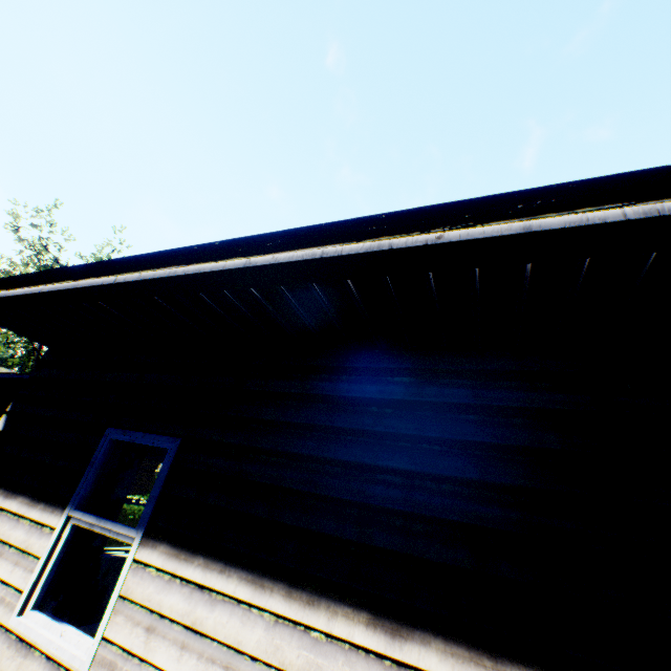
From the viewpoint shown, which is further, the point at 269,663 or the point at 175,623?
the point at 175,623

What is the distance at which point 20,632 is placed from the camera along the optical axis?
2646 millimetres

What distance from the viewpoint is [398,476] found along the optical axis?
7.25ft

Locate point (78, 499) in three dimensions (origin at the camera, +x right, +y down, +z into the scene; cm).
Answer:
(-239, 152, 311)

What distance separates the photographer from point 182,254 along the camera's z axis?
209 centimetres

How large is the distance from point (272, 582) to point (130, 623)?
1.14 meters

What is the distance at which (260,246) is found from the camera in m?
1.87

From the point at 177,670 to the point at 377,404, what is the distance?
2103 mm

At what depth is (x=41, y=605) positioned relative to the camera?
2.90 metres

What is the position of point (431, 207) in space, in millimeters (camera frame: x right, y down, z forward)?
(416, -557, 1454)

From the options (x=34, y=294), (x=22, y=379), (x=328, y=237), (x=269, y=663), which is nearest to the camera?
(x=328, y=237)

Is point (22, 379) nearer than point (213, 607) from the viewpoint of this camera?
No

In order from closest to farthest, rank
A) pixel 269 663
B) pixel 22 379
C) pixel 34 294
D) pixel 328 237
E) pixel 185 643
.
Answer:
pixel 328 237 → pixel 269 663 → pixel 185 643 → pixel 34 294 → pixel 22 379

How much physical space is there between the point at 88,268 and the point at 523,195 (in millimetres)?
2817

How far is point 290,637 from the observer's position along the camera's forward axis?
198 centimetres

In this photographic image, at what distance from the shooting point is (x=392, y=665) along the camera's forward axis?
5.77 feet

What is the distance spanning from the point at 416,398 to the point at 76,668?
3047 mm

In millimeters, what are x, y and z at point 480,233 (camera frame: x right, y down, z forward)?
(616, -434, 1423)

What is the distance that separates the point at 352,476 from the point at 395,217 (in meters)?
1.71

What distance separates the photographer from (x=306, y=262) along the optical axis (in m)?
1.78

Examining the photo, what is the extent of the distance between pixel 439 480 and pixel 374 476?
422mm

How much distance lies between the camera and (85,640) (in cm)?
250
